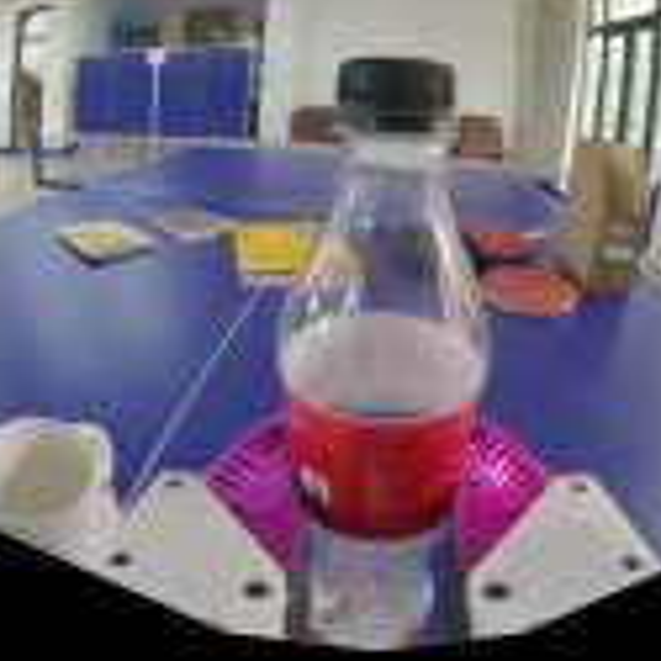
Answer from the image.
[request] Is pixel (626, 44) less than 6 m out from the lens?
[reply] yes
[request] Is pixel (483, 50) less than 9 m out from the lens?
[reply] yes
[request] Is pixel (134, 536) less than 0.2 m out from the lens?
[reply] yes
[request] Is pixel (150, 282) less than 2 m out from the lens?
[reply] yes
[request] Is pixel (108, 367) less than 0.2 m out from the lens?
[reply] no
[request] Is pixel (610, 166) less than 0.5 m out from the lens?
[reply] no
